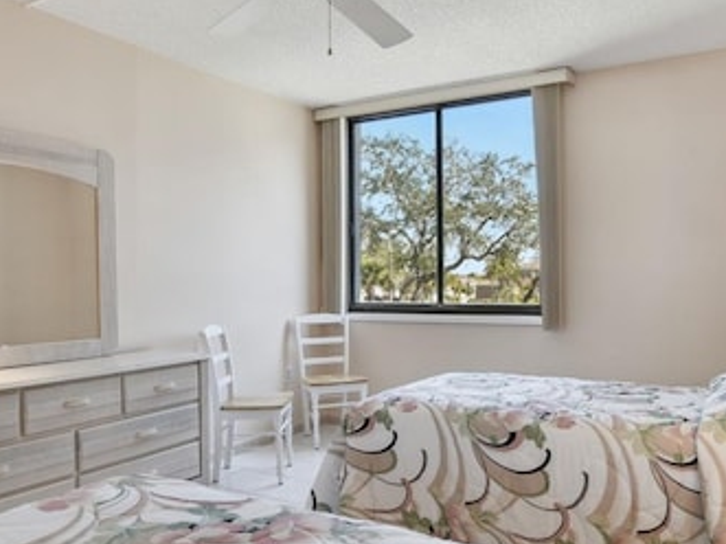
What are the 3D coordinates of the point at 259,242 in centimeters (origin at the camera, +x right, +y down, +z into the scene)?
(-70, -20, 452)

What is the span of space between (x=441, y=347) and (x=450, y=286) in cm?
44

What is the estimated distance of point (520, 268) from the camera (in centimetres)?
433

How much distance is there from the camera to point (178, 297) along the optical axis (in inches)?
154

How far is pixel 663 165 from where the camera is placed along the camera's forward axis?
3775 millimetres

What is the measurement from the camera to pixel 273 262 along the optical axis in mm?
4628

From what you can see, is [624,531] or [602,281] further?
[602,281]

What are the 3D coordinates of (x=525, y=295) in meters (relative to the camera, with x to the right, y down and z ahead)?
(1.08, 0.15, 4.31)

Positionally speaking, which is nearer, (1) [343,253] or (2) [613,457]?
(2) [613,457]

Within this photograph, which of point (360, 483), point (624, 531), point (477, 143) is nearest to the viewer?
point (624, 531)

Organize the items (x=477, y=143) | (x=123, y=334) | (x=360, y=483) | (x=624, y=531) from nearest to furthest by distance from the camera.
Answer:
1. (x=624, y=531)
2. (x=360, y=483)
3. (x=123, y=334)
4. (x=477, y=143)

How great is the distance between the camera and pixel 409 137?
4806mm

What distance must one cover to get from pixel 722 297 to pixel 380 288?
2303 mm

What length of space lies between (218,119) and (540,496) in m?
3.04

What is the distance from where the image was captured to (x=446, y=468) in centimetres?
242

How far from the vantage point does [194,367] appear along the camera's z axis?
3.39 meters

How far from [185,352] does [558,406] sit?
209 cm

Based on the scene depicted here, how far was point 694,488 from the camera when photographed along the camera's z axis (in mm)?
2044

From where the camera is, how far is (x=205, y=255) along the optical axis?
4.10m

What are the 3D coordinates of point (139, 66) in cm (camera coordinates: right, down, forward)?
(-124, -114, 369)

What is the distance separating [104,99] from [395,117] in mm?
2118

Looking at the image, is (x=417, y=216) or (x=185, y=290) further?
(x=417, y=216)

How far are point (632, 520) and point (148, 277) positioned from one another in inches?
109
